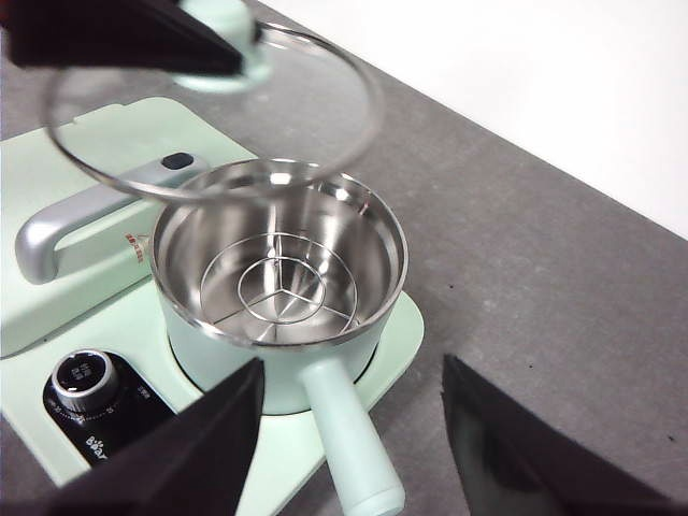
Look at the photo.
From the fingertips, the distance to the steel rack located at (282, 282) comes to 24.1 cm.
